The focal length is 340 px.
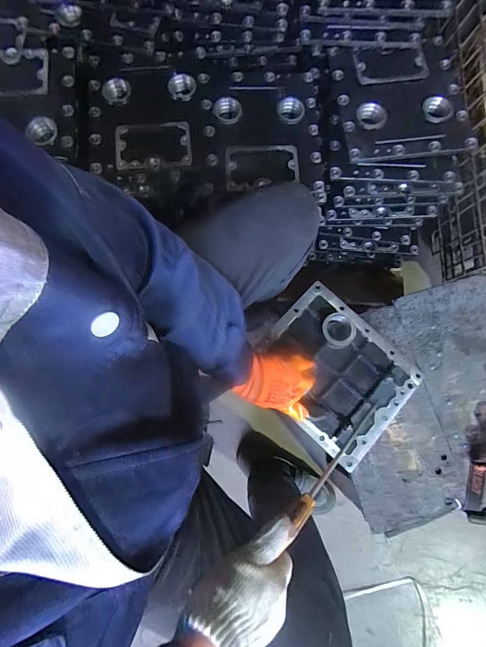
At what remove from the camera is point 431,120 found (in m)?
0.570

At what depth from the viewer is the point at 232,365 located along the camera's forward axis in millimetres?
440

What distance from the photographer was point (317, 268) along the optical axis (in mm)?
797

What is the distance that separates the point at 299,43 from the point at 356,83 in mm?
152

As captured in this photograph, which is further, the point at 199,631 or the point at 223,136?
the point at 223,136

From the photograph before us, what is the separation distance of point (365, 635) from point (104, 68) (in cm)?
132.6

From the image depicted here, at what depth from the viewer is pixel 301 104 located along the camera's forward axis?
0.629 metres

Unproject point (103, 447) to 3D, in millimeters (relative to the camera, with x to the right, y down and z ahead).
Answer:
(-76, 67, 182)

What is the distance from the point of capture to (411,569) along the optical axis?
79.6 centimetres

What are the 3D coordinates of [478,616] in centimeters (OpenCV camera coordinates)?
(54.2, 67.3, 77.6)

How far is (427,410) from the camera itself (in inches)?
22.78

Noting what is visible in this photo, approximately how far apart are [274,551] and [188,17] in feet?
2.854

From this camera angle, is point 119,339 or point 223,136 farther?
point 223,136

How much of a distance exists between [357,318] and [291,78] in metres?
0.477

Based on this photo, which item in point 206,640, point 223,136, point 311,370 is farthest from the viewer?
point 223,136

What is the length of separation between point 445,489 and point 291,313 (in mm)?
384

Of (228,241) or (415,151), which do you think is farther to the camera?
(415,151)

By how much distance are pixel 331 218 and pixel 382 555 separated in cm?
79.3

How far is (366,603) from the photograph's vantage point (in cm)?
78.5

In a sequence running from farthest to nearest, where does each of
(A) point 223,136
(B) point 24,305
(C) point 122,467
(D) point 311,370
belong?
(A) point 223,136 → (D) point 311,370 → (C) point 122,467 → (B) point 24,305

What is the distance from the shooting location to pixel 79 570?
15.6 centimetres

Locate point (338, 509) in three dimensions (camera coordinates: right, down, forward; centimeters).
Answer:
(23.9, 46.5, 84.3)

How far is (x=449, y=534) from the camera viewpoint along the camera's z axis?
804 millimetres
